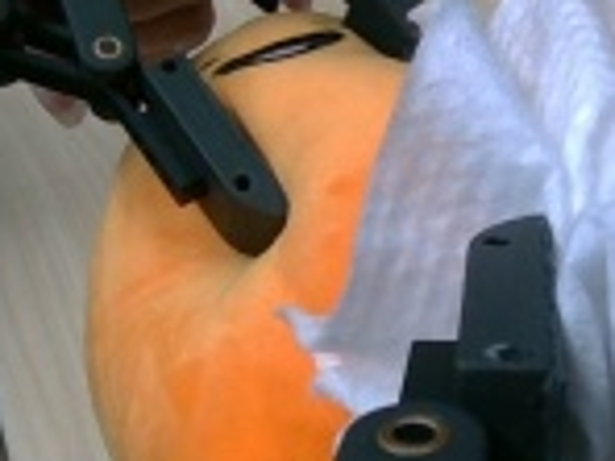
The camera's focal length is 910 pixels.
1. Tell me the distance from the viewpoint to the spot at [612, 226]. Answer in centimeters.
8.9
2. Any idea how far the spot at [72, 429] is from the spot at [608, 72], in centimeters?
19.9
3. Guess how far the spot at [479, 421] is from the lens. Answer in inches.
2.8
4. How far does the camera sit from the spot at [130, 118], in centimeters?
17.7
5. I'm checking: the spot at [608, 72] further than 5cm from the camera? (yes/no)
yes
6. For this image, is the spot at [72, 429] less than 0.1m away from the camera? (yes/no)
no
